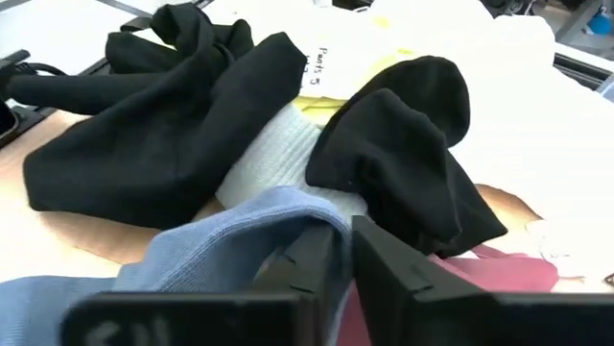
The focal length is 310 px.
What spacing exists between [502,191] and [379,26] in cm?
19.3

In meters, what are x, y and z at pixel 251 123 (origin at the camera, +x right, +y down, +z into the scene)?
(-0.032, -0.029, 0.179)

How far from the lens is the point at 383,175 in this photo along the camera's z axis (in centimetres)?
16.7

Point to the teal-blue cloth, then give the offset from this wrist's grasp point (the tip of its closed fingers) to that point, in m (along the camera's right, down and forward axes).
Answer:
(288, 213), offset (-0.016, -0.006, -0.014)

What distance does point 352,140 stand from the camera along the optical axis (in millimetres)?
178

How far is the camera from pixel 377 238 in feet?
0.274

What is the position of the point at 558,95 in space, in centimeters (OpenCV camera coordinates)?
(24.9, -7.8, 30.4)

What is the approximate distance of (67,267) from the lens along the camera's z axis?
0.178 metres

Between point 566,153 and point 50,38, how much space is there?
507mm

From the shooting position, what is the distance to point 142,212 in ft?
0.556

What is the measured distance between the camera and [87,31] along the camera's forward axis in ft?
1.047

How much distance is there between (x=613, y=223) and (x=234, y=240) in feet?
1.241

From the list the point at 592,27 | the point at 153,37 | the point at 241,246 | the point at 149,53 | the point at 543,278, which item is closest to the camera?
the point at 241,246

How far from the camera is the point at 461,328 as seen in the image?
4.1cm

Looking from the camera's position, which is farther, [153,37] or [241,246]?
[153,37]

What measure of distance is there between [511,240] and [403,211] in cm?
15.4

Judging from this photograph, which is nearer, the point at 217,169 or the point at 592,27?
the point at 217,169

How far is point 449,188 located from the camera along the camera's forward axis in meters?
0.171
